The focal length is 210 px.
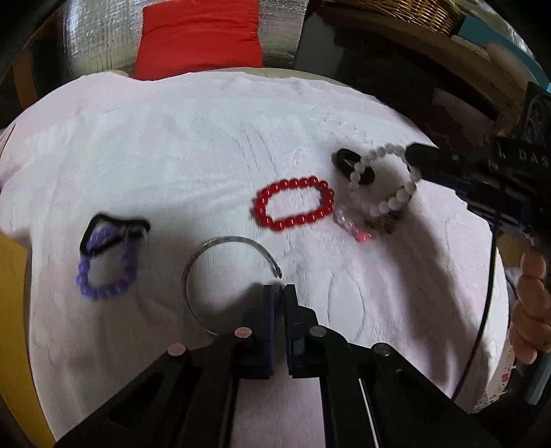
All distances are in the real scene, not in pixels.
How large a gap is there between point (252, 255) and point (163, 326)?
74 mm

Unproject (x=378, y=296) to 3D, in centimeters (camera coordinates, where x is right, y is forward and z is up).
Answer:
(7.6, 13.9, -4.4)

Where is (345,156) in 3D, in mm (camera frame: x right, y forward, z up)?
(76, 211, 88)

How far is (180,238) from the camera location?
135 mm

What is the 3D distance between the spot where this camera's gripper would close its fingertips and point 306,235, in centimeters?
4.8

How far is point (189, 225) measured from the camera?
0.141 meters

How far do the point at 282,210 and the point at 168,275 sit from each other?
0.310ft

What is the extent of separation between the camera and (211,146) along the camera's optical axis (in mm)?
190

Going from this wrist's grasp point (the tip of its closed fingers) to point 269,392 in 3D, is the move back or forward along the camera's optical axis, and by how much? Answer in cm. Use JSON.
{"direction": "back", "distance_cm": 3.4}

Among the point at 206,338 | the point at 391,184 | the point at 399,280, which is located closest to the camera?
the point at 206,338

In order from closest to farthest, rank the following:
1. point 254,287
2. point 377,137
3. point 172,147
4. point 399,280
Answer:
point 254,287 < point 399,280 < point 172,147 < point 377,137

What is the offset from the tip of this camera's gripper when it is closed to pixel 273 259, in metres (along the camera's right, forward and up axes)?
(-0.001, 0.009, 0.020)

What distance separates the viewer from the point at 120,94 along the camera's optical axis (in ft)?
0.869

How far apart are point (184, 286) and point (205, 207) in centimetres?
6.0

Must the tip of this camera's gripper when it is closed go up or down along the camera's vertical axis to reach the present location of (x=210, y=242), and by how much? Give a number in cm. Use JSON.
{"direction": "up", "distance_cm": 3.1}

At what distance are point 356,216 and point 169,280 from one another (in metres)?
0.154

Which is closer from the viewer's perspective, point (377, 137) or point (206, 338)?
point (206, 338)

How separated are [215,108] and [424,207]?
0.293 metres

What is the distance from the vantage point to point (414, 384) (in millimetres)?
44

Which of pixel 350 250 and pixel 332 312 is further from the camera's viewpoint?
pixel 350 250

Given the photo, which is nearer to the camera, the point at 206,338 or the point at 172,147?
the point at 206,338

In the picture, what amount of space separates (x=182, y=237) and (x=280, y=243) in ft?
0.223

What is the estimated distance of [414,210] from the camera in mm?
198

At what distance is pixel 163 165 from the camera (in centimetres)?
17.0

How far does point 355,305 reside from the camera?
132 mm

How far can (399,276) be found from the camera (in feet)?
0.497

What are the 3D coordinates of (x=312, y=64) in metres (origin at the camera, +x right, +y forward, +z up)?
(0.165, 0.702, 0.768)
